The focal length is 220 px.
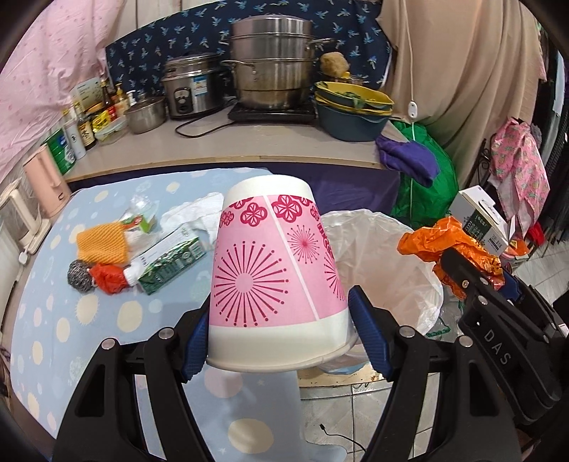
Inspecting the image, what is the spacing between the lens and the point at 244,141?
54.7 cm

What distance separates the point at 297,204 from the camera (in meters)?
0.10

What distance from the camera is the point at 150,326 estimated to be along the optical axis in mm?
247

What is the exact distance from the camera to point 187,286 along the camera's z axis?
300 millimetres

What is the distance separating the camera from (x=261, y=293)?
8.1 cm

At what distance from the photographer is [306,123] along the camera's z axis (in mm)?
648

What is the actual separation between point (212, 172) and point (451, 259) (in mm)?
500

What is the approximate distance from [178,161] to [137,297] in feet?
1.19

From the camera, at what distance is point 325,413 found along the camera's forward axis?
671mm

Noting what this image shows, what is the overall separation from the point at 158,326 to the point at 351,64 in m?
1.02

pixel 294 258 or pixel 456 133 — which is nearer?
pixel 294 258

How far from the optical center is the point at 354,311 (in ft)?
0.31

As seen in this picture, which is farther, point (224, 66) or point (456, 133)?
point (456, 133)

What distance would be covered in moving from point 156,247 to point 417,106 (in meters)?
1.01

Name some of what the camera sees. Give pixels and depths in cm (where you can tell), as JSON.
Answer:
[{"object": "steel scourer", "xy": [80, 275]}, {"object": "orange cloth", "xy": [101, 243], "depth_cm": 28.4}, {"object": "blue dotted tablecloth", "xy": [107, 320], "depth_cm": 23.8}, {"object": "green carton", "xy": [171, 263], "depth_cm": 28.4}, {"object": "red wrapper", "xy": [108, 279], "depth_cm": 25.2}, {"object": "orange bag", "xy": [443, 236], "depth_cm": 13.9}]

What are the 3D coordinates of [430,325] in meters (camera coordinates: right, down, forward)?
(0.198, 0.129, 0.228)

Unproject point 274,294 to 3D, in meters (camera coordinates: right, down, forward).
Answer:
(-0.004, 0.024, 0.081)

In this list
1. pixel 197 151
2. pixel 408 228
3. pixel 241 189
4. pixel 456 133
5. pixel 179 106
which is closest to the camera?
pixel 241 189
